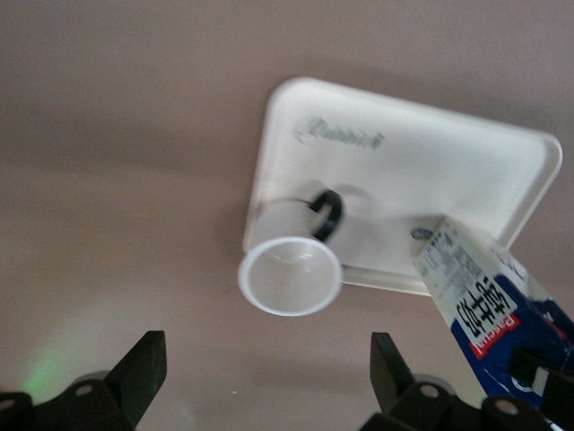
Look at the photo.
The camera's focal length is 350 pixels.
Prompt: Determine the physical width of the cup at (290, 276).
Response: about 76 mm

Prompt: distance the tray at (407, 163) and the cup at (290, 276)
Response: about 172 mm

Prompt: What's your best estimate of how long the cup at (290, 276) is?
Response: about 118 mm

